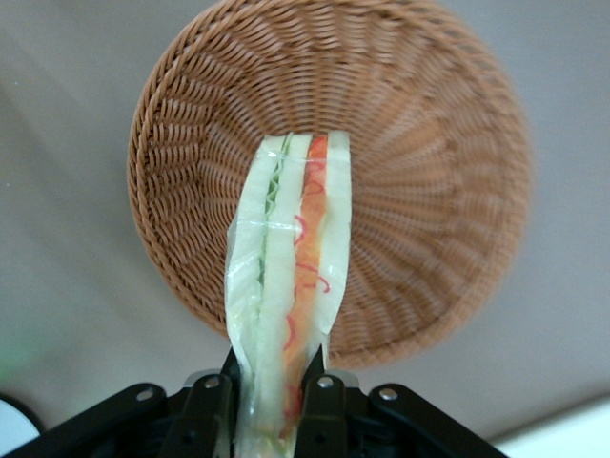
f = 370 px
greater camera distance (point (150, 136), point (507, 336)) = Point (507, 336).
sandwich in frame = Y.
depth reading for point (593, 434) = 0.36 meters.
